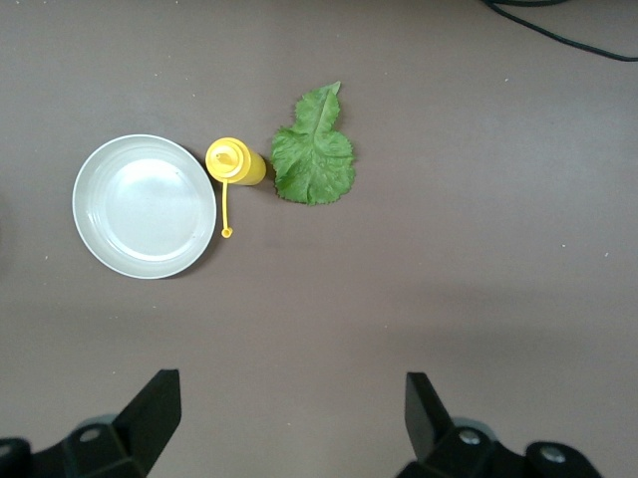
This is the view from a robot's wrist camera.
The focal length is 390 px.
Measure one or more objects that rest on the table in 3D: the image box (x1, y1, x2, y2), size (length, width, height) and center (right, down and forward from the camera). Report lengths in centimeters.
- yellow squeeze bottle: [205, 137, 266, 238]; [9.9, 4.9, 15.6]; [-9.9, -6.3, 47.3] cm
- green leaf: [271, 82, 355, 205]; [15.6, 10.8, 2.9]; [-1.1, -12.6, 52.9] cm
- white plate: [73, 134, 216, 279]; [19.3, 19.3, 2.3]; [-24.2, -4.4, 54.4] cm

